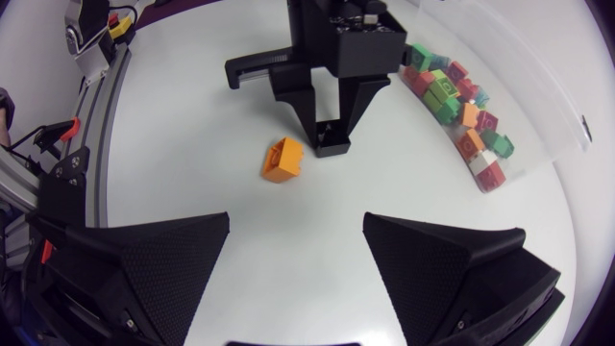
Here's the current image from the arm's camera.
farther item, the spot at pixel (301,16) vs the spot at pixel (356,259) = spot at pixel (356,259)
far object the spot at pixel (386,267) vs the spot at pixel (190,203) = spot at pixel (190,203)
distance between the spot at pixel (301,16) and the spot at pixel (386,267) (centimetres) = 16.1
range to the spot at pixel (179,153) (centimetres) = 21.7
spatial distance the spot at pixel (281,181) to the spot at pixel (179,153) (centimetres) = 12.0
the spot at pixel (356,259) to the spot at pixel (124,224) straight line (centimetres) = 24.0
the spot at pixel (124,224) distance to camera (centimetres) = 17.2
